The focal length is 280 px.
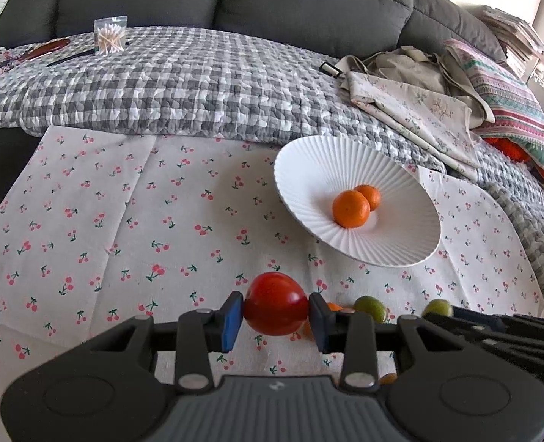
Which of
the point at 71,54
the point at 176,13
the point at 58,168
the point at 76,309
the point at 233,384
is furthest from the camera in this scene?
the point at 176,13

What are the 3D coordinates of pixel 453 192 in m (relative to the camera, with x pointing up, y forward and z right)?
(0.051, 0.412, 0.312)

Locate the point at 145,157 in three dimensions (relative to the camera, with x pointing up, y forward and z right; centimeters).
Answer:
(8.2, 33.0, -16.2)

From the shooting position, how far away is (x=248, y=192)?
1.059ft

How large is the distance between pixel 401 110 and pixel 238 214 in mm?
393

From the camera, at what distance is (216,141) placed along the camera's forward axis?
36.7cm

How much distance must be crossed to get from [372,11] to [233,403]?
3.141ft

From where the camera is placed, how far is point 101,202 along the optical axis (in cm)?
26.7

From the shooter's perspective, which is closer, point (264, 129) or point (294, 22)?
point (264, 129)

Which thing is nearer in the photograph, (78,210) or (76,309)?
(76,309)

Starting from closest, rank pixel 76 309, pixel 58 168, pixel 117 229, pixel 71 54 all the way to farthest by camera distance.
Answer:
pixel 76 309
pixel 117 229
pixel 58 168
pixel 71 54

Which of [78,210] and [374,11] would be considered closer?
[78,210]

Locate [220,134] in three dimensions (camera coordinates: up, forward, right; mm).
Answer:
(118, 366, -70)

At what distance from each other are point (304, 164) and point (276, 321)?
0.239m

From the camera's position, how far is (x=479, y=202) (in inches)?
16.10

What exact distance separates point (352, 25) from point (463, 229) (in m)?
0.668

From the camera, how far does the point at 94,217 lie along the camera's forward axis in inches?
9.94

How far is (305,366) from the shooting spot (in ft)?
0.666

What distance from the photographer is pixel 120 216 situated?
26.1cm

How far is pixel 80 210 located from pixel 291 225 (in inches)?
9.13

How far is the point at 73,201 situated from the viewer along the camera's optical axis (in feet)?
0.847

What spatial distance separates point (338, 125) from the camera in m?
0.405

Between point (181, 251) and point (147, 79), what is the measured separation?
0.890 feet
